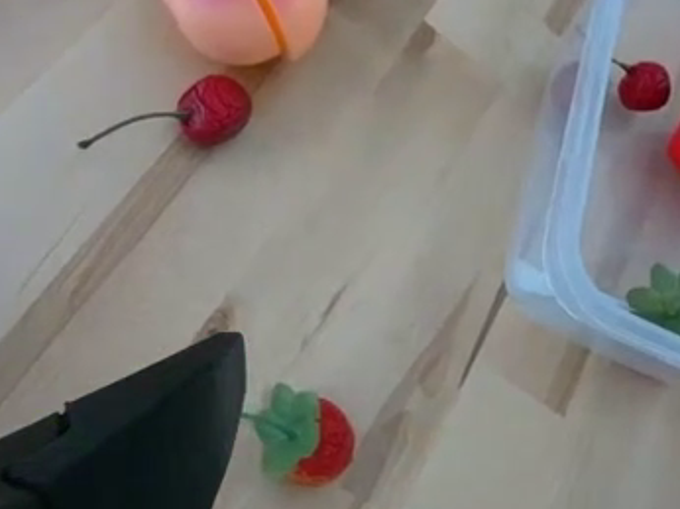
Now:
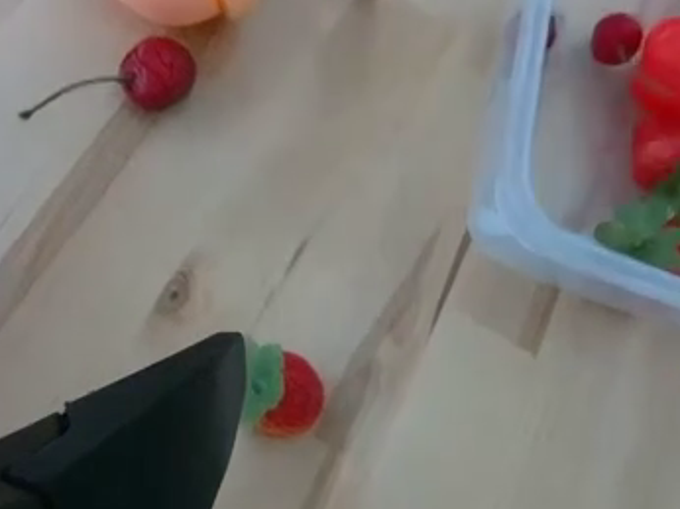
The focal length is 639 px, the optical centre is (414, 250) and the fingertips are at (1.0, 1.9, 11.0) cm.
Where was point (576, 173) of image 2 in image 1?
[614, 236]
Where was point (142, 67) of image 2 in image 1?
[200, 104]
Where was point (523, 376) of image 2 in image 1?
[550, 437]
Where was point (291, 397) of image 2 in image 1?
[324, 447]
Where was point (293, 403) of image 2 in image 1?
[325, 453]
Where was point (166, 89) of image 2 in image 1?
[220, 127]
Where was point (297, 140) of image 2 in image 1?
[343, 185]
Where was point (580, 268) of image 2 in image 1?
[612, 332]
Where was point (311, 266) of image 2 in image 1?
[348, 312]
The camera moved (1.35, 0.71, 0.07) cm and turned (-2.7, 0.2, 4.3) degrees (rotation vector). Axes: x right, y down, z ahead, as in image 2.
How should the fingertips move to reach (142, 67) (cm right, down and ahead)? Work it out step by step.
In image 1: (200, 104)
Lens distortion: small
Without the rotation = (200, 104) rotated by (2.7, -0.2, -4.3) degrees = (183, 89)
Disparity in x = 183 - 142 = 41 px
Pixels from centre = 183 - 414 = -231 px
Depth = (focal length * move right - pixels from centre * move ahead) / disparity = (639 * 1.35 - (-231) * 0.07) / 41 = (862.65 - (-16.17)) / 41 = 878.82 / 41 = 21.4 cm
Right of the camera = (x - centre x) * depth / focal length = (142 - 414) * 21.4 / 639 = -9.1 cm
Down from the camera = (y - centre y) * depth / focal length = (67 - 250) * 21.4 / 639 = -6.1 cm
Offset = (right, down, depth) - fingertips = (-9.1, -6.1, 21.4) - (1.0, 1.9, 11.0) = (-10.1, -8.0, 10.4) cm
Would closing now pinch that exact spot? no
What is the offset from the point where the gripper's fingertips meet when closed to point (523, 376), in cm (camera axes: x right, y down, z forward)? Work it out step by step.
In image 1: (550, 437)
Lens distortion: small
Without the rotation = (550, 437) rotated by (2.7, -0.2, -4.3) degrees = (558, 394)
Disparity in x = 558 - 523 = 35 px
Pixels from centre = 558 - 414 = 144 px
Depth = (focal length * move right - pixels from centre * move ahead) / disparity = (639 * 1.35 - 144 * 0.07) / 35 = (862.65 - 10.08) / 35 = 852.57 / 35 = 24.4 cm
Right of the camera = (x - centre x) * depth / focal length = (523 - 414) * 24.4 / 639 = 4.2 cm
Down from the camera = (y - centre y) * depth / focal length = (376 - 250) * 24.4 / 639 = 4.8 cm
Offset = (right, down, depth) - fingertips = (4.2, 4.8, 24.4) - (1.0, 1.9, 11.0) = (3.2, 2.9, 13.4) cm
Would closing now pinch that exact spot? no
